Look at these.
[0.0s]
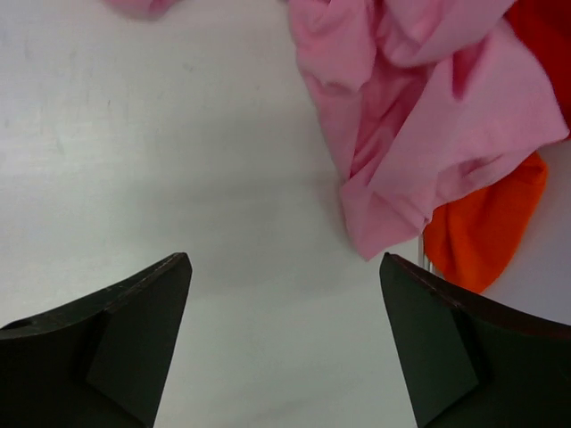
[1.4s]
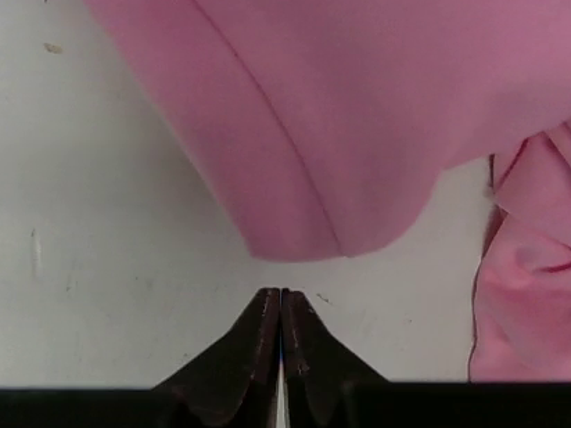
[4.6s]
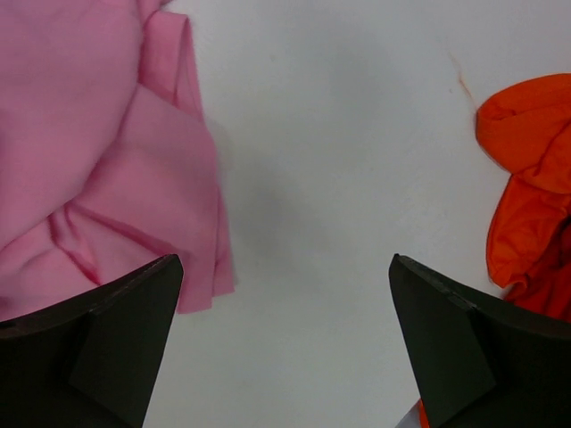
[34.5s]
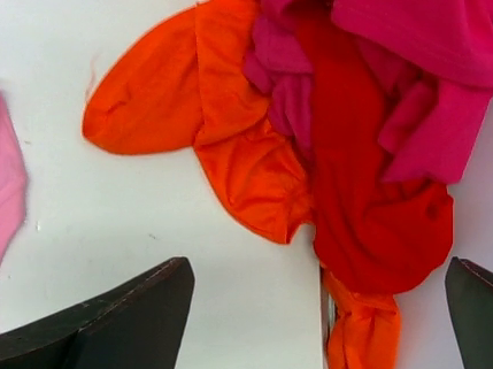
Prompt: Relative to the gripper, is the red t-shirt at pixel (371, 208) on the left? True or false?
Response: false

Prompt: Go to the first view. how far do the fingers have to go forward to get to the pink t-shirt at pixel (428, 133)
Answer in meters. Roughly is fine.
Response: about 0.08 m

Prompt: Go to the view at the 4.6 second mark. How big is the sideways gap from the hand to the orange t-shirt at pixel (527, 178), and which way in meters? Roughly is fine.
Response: 0.26 m to the right

